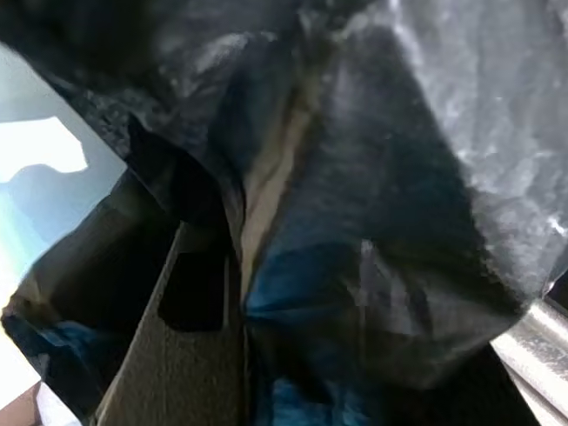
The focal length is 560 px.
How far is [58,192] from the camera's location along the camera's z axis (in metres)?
0.29

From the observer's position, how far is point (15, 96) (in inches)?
9.57

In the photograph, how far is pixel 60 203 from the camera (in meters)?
0.29

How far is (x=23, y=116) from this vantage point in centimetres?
25.1

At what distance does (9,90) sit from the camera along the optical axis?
0.24 metres

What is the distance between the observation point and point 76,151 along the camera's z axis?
28.0 centimetres

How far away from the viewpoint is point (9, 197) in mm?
273

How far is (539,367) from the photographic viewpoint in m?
0.59
